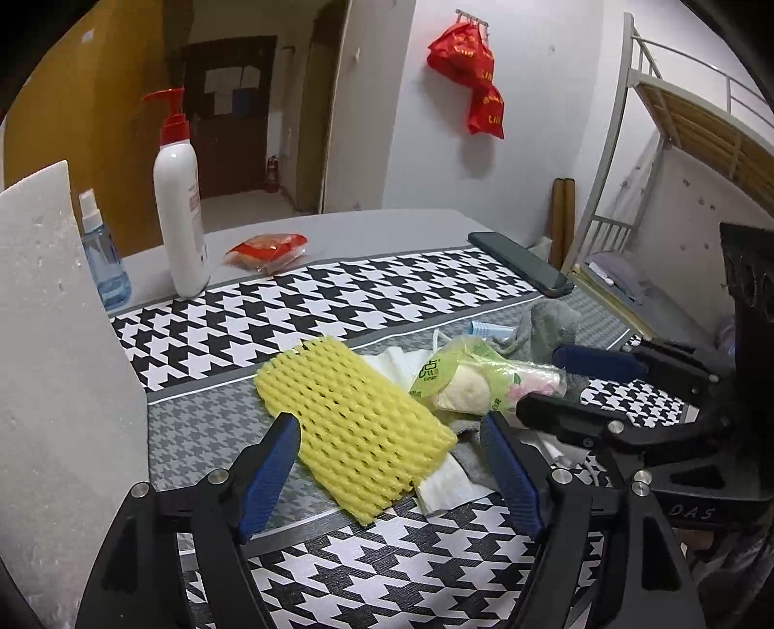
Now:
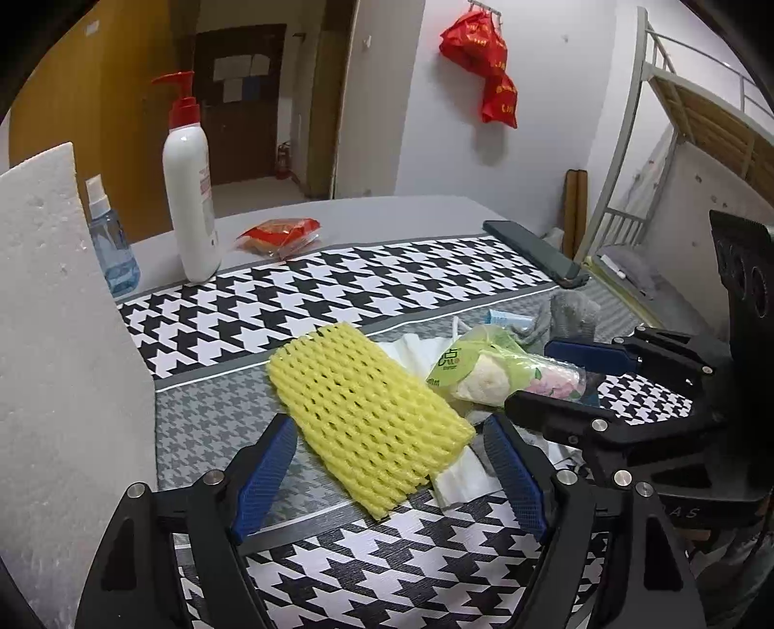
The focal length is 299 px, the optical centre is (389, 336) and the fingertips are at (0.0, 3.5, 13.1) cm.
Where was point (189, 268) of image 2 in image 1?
[179, 283]
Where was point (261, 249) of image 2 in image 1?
[249, 265]
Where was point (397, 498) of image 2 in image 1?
[382, 505]
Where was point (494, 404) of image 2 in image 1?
[476, 412]
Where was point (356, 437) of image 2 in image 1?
[341, 447]
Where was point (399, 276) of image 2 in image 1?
[383, 290]
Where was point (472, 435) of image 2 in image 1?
[454, 442]
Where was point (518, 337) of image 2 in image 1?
[500, 348]
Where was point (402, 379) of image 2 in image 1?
[385, 389]
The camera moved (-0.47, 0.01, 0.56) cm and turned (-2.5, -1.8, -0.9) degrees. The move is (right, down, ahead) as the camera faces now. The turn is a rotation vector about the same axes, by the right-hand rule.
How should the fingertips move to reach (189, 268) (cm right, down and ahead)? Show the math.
Match in image 1: (179, 283)
Lens distortion: too large to triangulate
Estimated depth ≈ 22.3 cm
Right of the camera ≈ -18.2 cm
Down from the camera ≈ -6.3 cm
From the fingertips = (right, down, depth) - fingertips = (-18.2, -6.3, 22.3) - (0.0, 3.5, 13.1) = (-18.2, -9.8, 9.2) cm
Between the fingers? no
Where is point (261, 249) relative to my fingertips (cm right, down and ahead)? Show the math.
Match in image 1: (249, 265)
Lens distortion: too large to triangulate
Estimated depth ≈ 27.7 cm
Right of the camera ≈ -13.1 cm
Down from the camera ≈ -8.9 cm
From the fingertips = (right, down, depth) - fingertips = (-13.1, -8.9, 27.7) - (0.0, 3.5, 13.1) = (-13.1, -12.4, 14.6) cm
Between the fingers? no
